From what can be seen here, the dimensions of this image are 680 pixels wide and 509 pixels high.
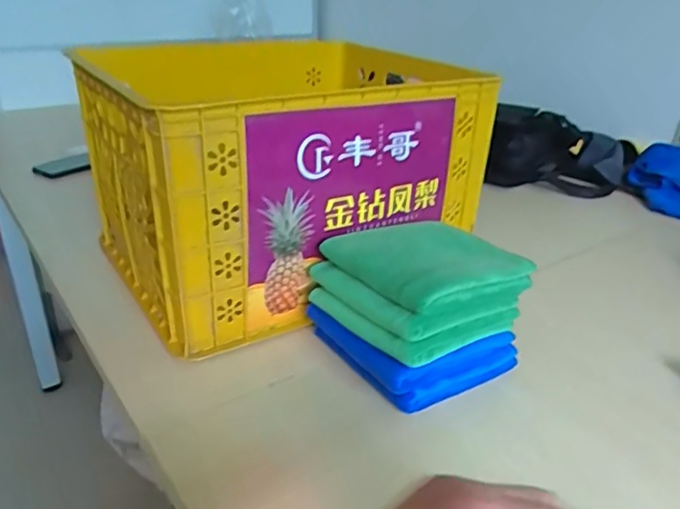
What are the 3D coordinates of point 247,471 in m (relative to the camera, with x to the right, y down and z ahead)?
(-0.090, 0.211, 0.556)

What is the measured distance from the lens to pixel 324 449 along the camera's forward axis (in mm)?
529

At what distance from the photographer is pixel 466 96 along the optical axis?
74.1 centimetres

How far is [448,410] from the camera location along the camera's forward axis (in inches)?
22.90

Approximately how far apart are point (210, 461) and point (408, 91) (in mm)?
472

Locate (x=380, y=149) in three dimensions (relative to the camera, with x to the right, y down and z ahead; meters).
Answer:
(0.048, -0.125, 0.680)

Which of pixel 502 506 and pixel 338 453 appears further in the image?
pixel 338 453

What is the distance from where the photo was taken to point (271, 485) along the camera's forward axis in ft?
1.730

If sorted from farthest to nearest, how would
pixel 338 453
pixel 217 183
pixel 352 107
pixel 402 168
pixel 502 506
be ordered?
1. pixel 402 168
2. pixel 352 107
3. pixel 217 183
4. pixel 338 453
5. pixel 502 506

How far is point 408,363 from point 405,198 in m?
0.254

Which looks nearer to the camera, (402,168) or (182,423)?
(182,423)

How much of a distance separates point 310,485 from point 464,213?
45.7 cm

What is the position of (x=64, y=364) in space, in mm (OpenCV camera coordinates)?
(-959, 384, 1996)

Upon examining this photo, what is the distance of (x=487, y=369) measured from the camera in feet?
2.039

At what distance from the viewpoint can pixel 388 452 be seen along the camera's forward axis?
522 millimetres

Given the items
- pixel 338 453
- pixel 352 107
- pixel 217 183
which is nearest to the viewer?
pixel 338 453

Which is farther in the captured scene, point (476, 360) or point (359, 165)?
point (359, 165)

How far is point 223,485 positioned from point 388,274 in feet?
0.847

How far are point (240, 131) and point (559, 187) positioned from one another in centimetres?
93.9

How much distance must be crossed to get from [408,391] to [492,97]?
0.429 metres

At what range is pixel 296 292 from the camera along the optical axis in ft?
2.265

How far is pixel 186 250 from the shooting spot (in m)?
0.607

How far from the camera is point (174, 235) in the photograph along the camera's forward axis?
60.1 centimetres
